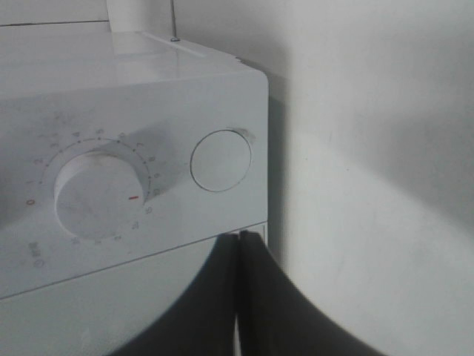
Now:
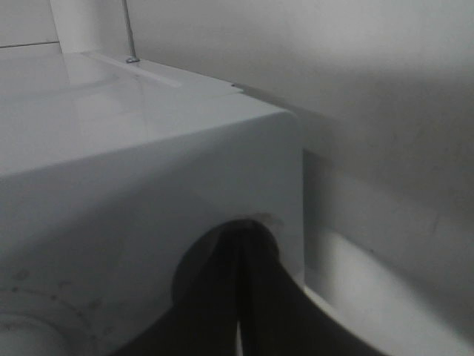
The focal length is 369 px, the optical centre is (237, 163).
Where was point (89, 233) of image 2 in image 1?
[152, 121]
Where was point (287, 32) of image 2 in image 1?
[271, 27]
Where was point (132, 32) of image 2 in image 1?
[174, 19]
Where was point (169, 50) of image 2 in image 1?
[201, 35]
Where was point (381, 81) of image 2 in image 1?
[312, 58]
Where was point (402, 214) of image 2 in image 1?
[319, 134]
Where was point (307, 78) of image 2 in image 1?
[280, 55]
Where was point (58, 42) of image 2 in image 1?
[107, 21]
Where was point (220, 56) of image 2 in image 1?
[234, 41]
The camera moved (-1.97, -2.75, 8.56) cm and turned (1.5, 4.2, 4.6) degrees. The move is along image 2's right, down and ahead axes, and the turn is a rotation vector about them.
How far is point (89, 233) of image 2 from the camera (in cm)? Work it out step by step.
In image 1: (152, 121)
Lens distortion: small
Without the rotation = (152, 121) rotated by (-1.5, -4.2, -4.6) degrees = (120, 138)
Parallax in y = 138 − 233 = -95 px
Pixels from centre = 138 − 163 = -25 px
Depth = (focal length × move down − pixels from centre × move ahead) ÷ parallax = (369 × (-2.75) − (-25) × 8.56) ÷ (-95) = (-1014.75 − (-214)) ÷ (-95) = -800.75 ÷ (-95) = 8.4 cm
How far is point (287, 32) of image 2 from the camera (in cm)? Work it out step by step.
In image 1: (271, 27)
Lens distortion: small
Without the rotation = (271, 27) rotated by (-1.5, -4.2, -4.6) degrees = (233, 37)
Parallax in x = 233 − 287 = -54 px
Pixels from centre = 233 − 237 = -4 px
Depth = (focal length × move right − pixels from centre × move ahead) ÷ parallax = (369 × (-1.97) − (-4) × 8.56) ÷ (-54) = (-726.93 − (-34.24)) ÷ (-54) = -692.69 ÷ (-54) = 12.8 cm
